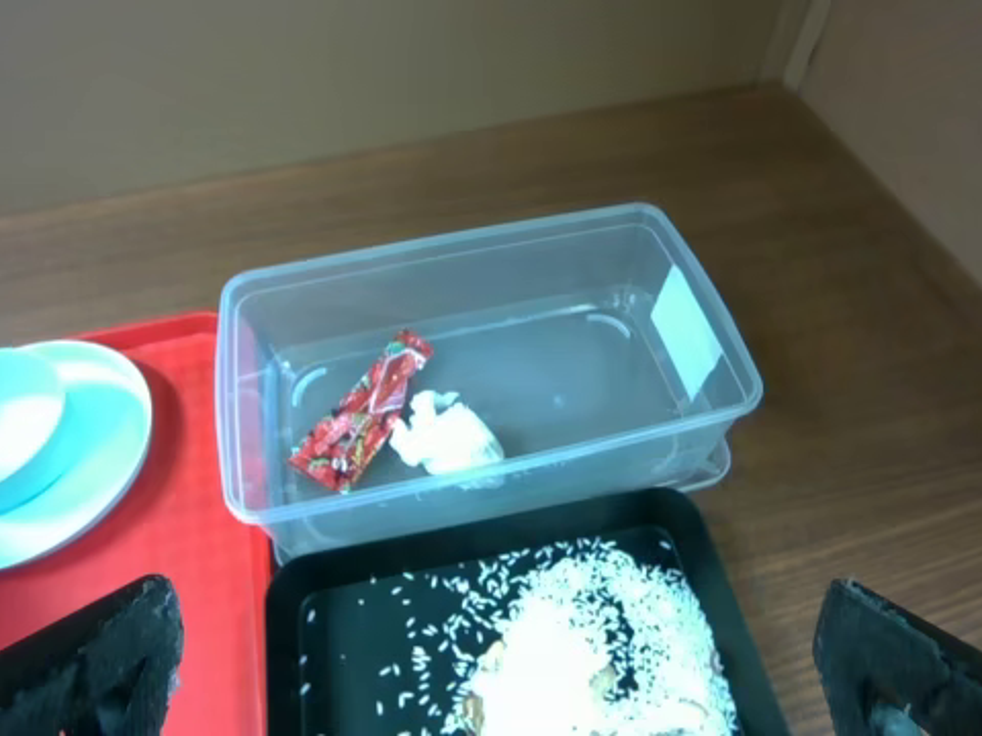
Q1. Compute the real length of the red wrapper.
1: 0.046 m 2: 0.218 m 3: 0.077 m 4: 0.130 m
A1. 4

